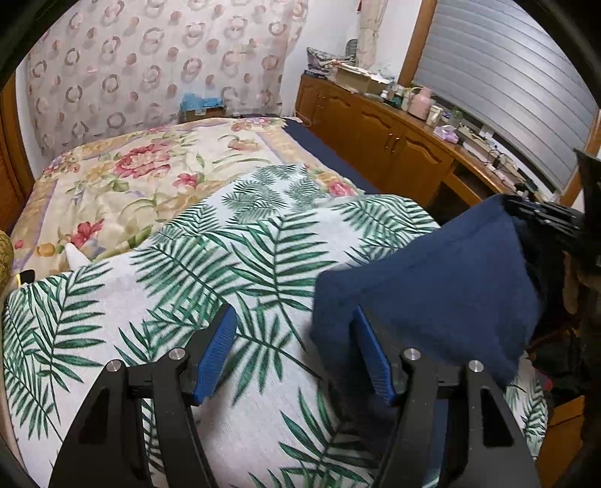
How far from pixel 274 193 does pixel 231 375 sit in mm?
554

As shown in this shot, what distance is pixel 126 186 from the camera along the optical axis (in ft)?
2.021

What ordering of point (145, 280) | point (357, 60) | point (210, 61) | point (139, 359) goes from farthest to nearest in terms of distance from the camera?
point (357, 60) → point (210, 61) → point (145, 280) → point (139, 359)

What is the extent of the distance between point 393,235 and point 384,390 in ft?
0.682

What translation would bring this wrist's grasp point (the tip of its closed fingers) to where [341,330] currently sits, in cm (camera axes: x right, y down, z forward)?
(2.9, 1.5, 0.8)

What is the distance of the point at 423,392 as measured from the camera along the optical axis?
0.181ft

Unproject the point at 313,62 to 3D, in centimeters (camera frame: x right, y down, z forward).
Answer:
(15.4, -163.4, 149.9)

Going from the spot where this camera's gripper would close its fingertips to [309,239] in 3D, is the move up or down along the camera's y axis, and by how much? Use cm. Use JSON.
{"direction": "up", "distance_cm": 4.6}

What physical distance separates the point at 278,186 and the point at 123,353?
0.619m

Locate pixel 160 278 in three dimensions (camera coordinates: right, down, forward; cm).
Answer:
(-10.3, 2.0, 15.5)

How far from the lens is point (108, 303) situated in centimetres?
13.0

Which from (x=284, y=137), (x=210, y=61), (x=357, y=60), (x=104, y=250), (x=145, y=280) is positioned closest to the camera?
(x=145, y=280)

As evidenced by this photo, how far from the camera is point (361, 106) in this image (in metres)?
1.269

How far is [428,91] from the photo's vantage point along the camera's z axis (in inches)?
42.35

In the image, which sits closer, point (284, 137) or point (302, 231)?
point (302, 231)

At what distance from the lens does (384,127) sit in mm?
1189

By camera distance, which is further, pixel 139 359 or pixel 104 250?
pixel 104 250

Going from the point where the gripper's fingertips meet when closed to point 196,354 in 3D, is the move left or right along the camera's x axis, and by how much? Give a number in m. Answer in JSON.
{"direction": "left", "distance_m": 0.037}

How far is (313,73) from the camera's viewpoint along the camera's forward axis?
5.084 ft

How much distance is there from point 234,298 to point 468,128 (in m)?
1.720

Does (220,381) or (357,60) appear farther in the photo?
(357,60)

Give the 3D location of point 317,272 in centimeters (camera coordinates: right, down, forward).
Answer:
(1.8, 1.7, 19.3)

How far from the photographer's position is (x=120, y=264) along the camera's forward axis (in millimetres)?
150

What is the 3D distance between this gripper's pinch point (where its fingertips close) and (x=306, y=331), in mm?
38

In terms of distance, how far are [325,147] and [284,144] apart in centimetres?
20.6

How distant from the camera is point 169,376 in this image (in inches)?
2.45

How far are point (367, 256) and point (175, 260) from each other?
6.71 inches
